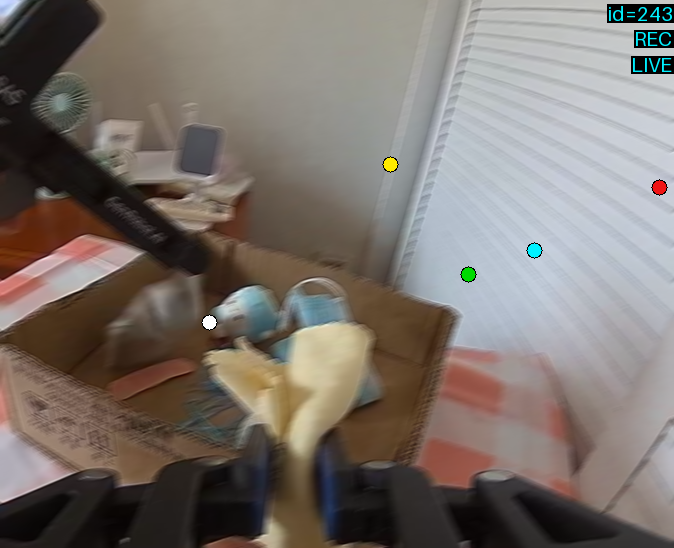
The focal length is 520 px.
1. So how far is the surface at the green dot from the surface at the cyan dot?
7.3 inches.
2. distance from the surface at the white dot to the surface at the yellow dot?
27.9 inches.
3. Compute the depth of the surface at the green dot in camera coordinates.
31.4 inches.
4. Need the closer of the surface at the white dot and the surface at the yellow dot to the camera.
The surface at the white dot.
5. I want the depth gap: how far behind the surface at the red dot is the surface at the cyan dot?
8.2 inches.
